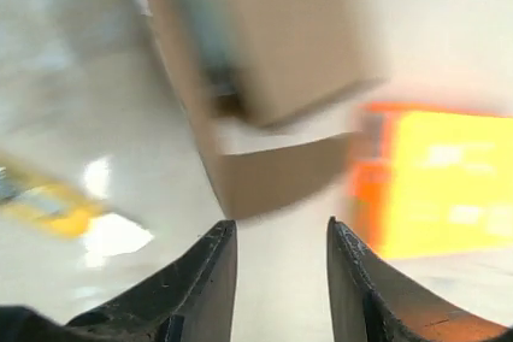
How long is a straight line from the fingertips to the box at (446, 181) in centimeters? A rough figure will do. Digits only.
23

